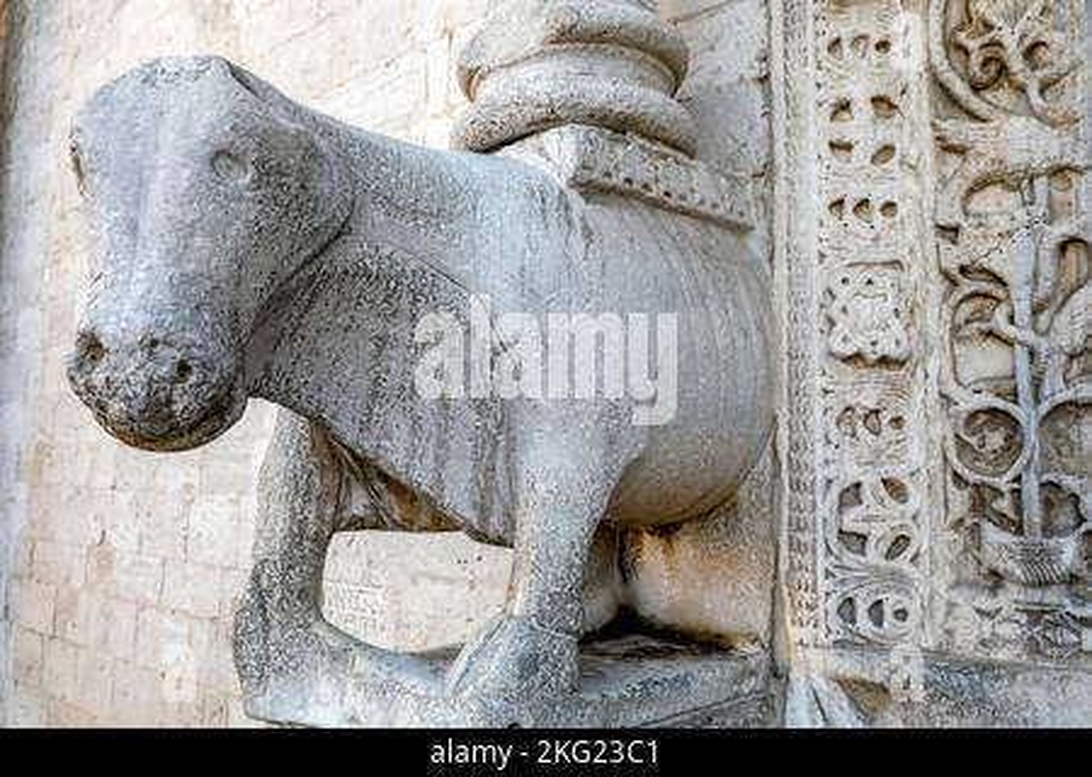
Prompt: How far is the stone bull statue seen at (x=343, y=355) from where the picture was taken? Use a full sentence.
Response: The depth of the stone bull statue seen at (x=343, y=355) is 1720 mm.

